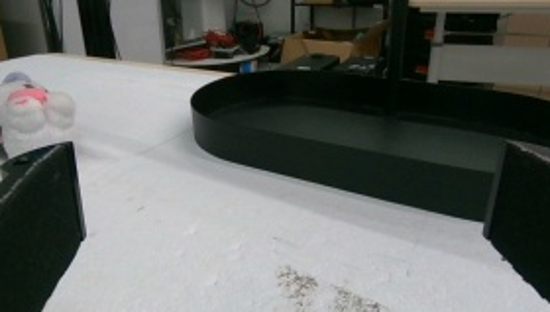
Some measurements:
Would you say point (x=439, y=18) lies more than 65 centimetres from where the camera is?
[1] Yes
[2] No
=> 1
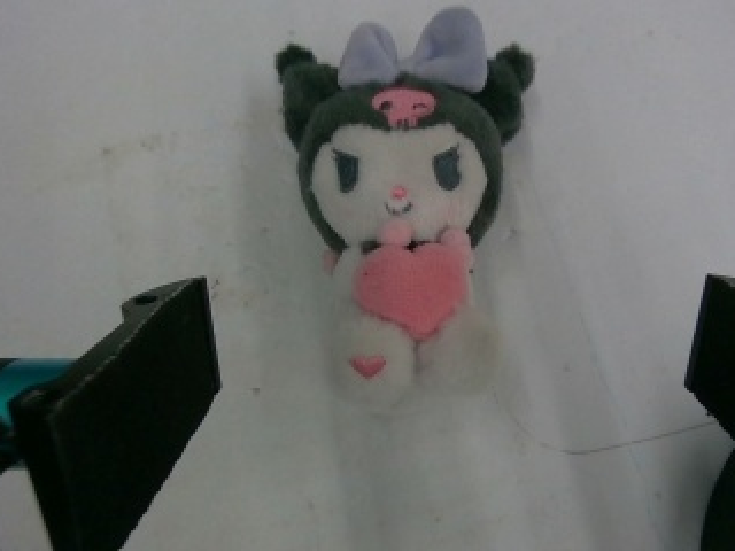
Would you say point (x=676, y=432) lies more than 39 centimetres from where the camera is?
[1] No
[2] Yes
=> 1
